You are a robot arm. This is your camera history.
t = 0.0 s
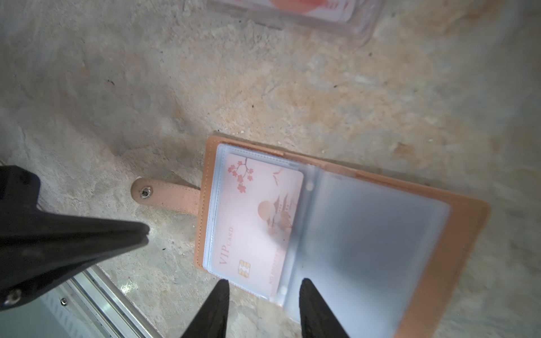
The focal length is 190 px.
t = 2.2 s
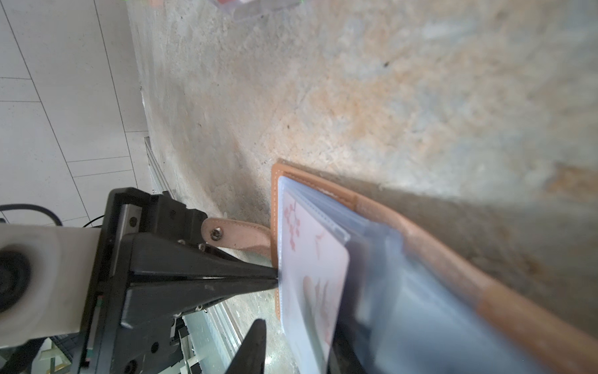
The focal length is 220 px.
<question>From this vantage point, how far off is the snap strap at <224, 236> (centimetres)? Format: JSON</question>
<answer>{"value_cm": 15.8}</answer>
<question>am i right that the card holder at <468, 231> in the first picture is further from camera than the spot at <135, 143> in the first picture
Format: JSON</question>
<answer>{"value": false}</answer>
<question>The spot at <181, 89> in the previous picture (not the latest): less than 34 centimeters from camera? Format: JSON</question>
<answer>{"value": true}</answer>
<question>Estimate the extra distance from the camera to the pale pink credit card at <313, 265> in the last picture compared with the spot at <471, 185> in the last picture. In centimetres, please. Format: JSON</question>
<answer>{"value_cm": 3.0}</answer>
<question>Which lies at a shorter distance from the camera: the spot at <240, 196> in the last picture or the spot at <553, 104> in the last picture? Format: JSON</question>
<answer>{"value": "spot at <553, 104> in the last picture"}</answer>
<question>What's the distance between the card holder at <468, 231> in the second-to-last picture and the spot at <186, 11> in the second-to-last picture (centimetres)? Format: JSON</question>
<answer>{"value_cm": 21.6}</answer>
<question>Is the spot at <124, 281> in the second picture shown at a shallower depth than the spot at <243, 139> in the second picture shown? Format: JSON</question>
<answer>{"value": true}</answer>
